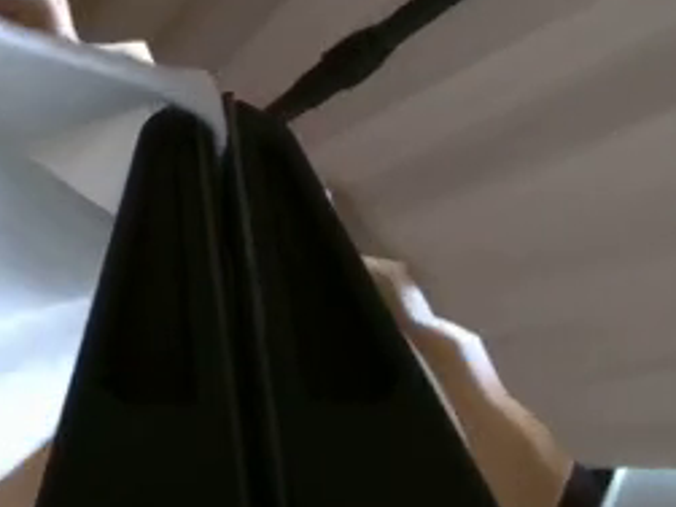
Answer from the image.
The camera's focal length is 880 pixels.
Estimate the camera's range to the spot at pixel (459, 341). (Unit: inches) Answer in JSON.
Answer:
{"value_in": 65.0}
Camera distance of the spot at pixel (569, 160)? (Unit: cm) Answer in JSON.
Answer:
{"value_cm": 117.2}
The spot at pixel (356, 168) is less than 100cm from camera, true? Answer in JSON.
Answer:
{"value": false}
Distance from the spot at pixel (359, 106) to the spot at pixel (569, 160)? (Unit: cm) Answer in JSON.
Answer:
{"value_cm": 29.0}
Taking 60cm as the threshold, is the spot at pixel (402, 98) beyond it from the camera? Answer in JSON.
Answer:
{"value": true}
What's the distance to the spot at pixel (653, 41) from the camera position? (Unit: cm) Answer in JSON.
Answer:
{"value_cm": 99.1}
